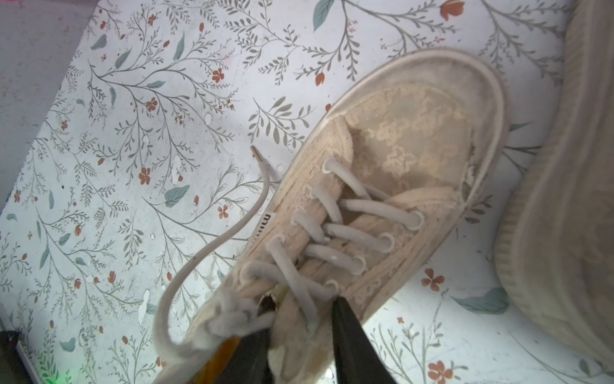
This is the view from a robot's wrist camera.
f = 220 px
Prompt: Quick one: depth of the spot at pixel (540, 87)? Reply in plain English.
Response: Its depth is about 5.2 in.

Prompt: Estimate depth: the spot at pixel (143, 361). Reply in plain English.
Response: It's 7.9 in away.

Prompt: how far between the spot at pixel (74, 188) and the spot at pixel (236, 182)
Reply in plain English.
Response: Estimated: 9.4 in.

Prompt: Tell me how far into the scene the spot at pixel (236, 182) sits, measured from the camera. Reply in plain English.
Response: Looks like 7.6 in.

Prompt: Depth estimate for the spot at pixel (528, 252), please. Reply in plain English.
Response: About 4.1 in.

